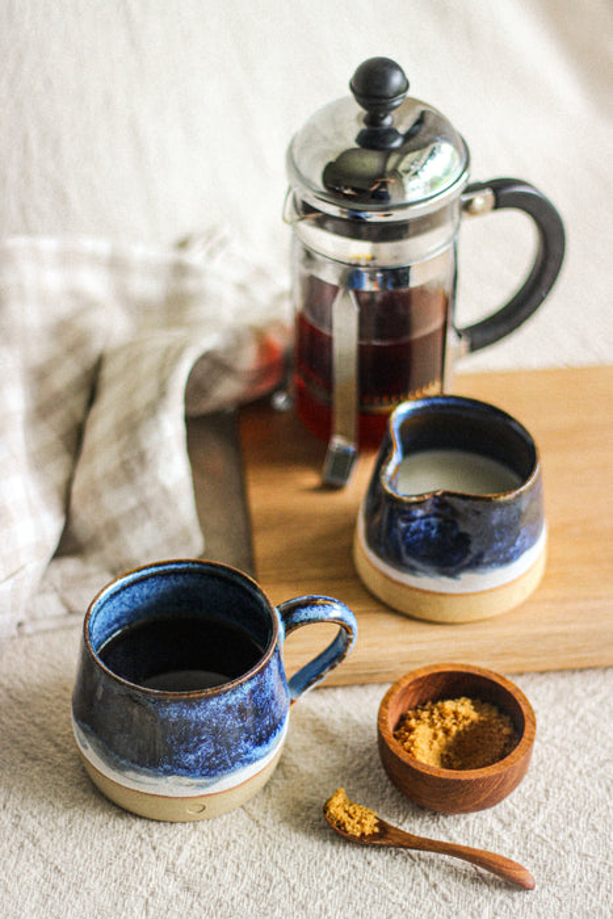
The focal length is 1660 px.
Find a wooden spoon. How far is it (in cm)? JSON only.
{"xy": [436, 846], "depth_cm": 66.5}
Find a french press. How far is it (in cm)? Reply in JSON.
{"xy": [387, 259], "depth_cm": 79.5}
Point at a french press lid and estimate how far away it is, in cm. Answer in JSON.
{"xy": [377, 151], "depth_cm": 76.0}
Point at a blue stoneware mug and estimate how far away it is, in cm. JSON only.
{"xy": [190, 687], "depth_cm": 69.3}
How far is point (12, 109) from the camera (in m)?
0.998
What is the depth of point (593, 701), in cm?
74.5
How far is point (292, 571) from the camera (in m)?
0.785
